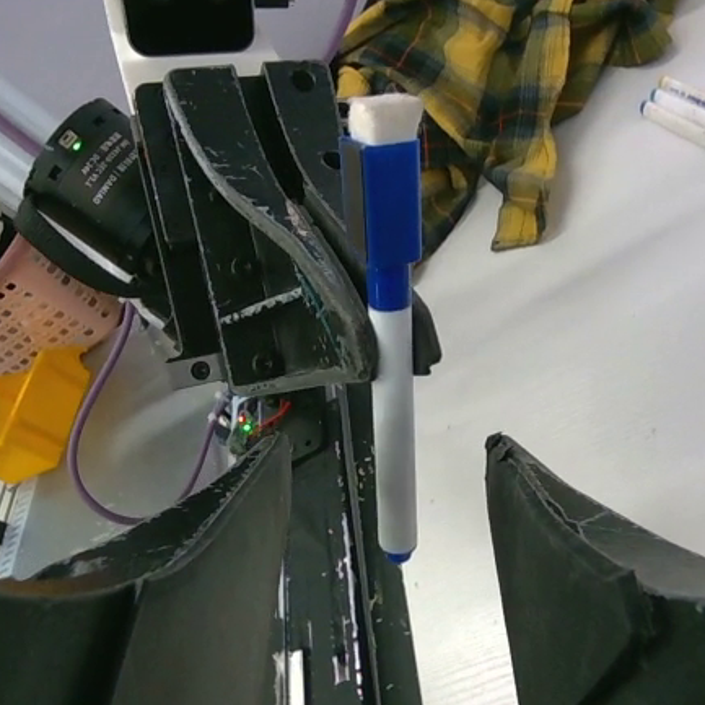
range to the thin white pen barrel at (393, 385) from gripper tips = 22 millimeters
